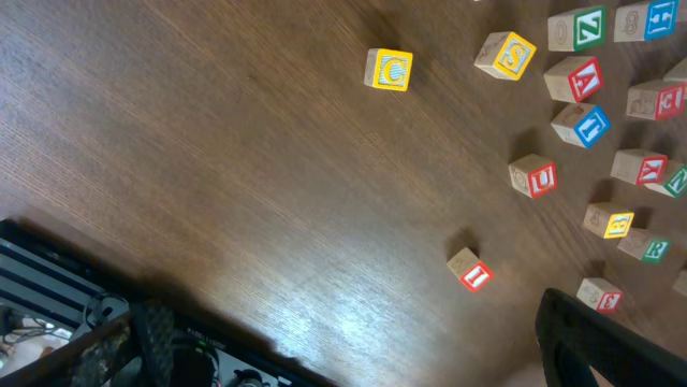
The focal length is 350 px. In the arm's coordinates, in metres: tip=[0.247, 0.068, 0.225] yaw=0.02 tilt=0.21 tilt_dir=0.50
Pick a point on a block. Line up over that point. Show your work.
Block: at (507, 53)
Where the gripper would land: (295, 139)
Offset right in the image ≈ 0.178 m
Offset up in the image ≈ 0.075 m
Image right, in the arm's axes = (cos(yaw), sin(yaw)) = (cos(0.02), sin(0.02)) = (1.000, 0.020)
Image up, in the arm's axes = (-sin(yaw), cos(yaw)) = (-0.020, 1.000)
Move = offset right × image right + offset up × image up = 0.178 × (1.000, 0.020) + 0.075 × (-0.020, 1.000) = (0.176, 0.079) m
Target = tip + move = (0.247, 0.068) + (0.176, 0.079) = (0.423, 0.147) m
Distance to move = √(0.176² + 0.079²) = 0.193 m
Already lined up (within 0.02 m)? 0.193 ≥ 0.02, so no
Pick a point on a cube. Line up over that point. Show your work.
Cube: at (532, 170)
Where the gripper would land: (295, 139)
Offset right in the image ≈ 0.228 m
Offset up in the image ≈ -0.031 m
Image right, in the arm's axes = (cos(yaw), sin(yaw)) = (cos(0.02), sin(0.02)) = (1.000, 0.020)
Image up, in the arm's axes = (-sin(yaw), cos(yaw)) = (-0.020, 1.000)
Move = offset right × image right + offset up × image up = 0.228 × (1.000, 0.020) + (-0.031) × (-0.020, 1.000) = (0.229, -0.026) m
Target = tip + move = (0.247, 0.068) + (0.229, -0.026) = (0.476, 0.042) m
Distance to move = √(0.229² + (-0.026)²) = 0.230 m
Already lined up (within 0.02 m)? 0.230 ≥ 0.02, so no
